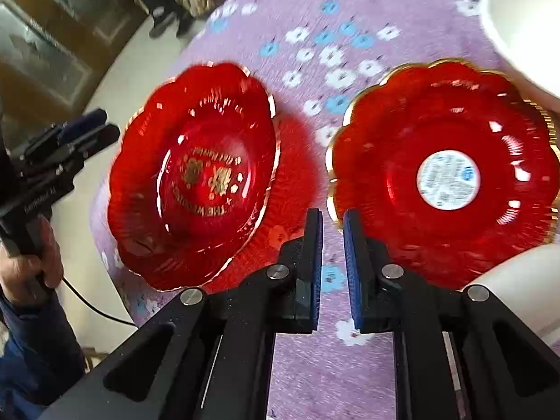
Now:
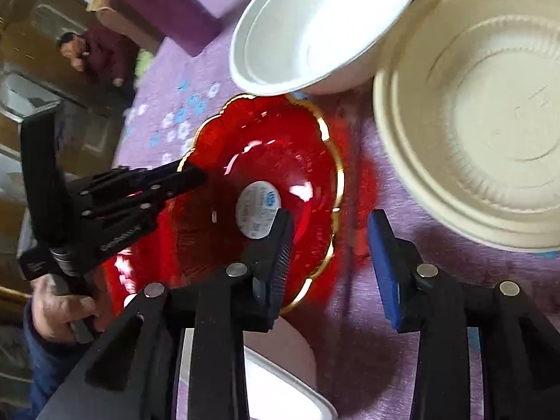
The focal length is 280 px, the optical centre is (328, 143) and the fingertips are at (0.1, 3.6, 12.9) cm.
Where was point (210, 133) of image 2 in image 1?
[412, 80]
